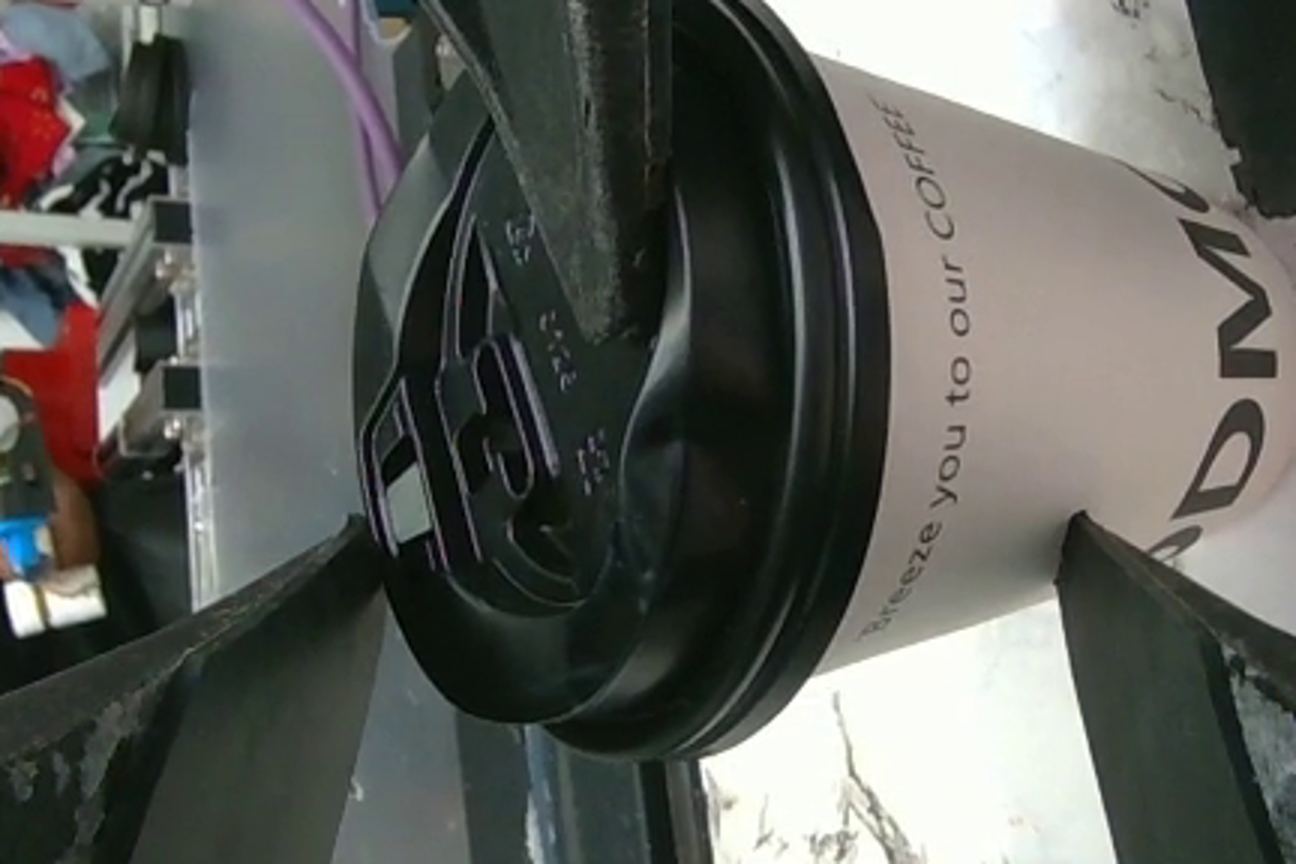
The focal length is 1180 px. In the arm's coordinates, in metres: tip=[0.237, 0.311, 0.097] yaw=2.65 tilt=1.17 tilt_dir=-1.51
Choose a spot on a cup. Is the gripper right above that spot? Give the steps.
Cup: at (949, 334)
Where the gripper would land: (725, 563)
Gap right in the image ~ 0.039 m
Gap up in the image ~ 0.025 m
Image right, in the arm's axes = (cos(yaw), sin(yaw)) = (cos(2.65), sin(2.65)) = (-0.882, 0.472)
Image up, in the arm's axes = (-sin(yaw), cos(yaw)) = (-0.472, -0.882)
Move = gap right * image right + gap up * image up = 0.039 * (-0.882, 0.472) + 0.025 * (-0.472, -0.882) = (-0.046, -0.004) m
Goal = tip + move = (0.237, 0.311) + (-0.046, -0.004) = (0.191, 0.307) m
Length of the move = sqrt((-0.046)**2 + (-0.004)**2) = 0.046 m
Lined up (within 0.02 m)? 0.046 >= 0.02, so no
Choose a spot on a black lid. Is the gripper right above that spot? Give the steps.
Black lid: at (622, 523)
Where the gripper would land: (725, 563)
Gap right in the image ~ 0.024 m (measured in the arm's xy plane; from this camera angle, the point appears left of the landing spot)
Gap up in the image ~ 0.007 m
Image right, in the arm's axes = (cos(yaw), sin(yaw)) = (cos(2.65), sin(2.65)) = (-0.882, 0.472)
Image up, in the arm's axes = (-sin(yaw), cos(yaw)) = (-0.472, -0.882)
Move = gap right * image right + gap up * image up = 0.024 * (-0.882, 0.472) + 0.007 * (-0.472, -0.882) = (-0.024, 0.005) m
Goal = tip + move = (0.237, 0.311) + (-0.024, 0.005) = (0.213, 0.316) m
Length of the move = sqrt((-0.024)**2 + 0.005**2) = 0.025 m
Lined up (within 0.02 m)? 0.025 >= 0.02, so no
